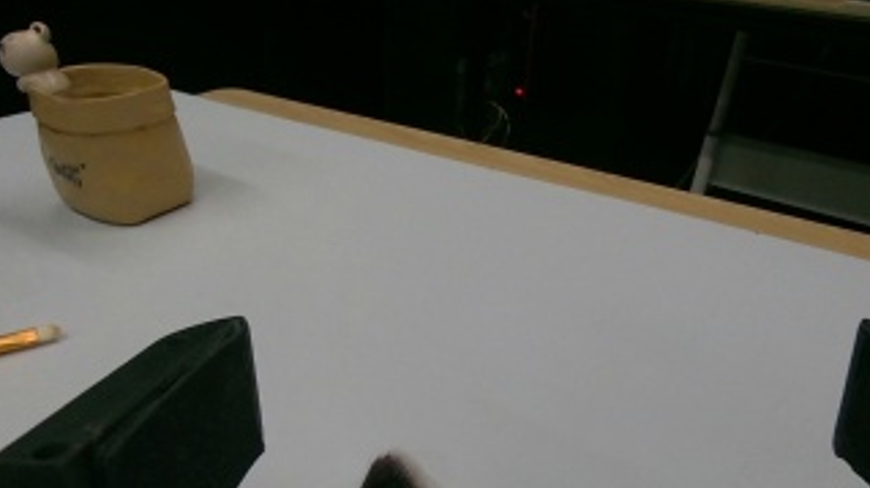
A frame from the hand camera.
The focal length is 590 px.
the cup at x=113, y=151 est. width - 8 cm
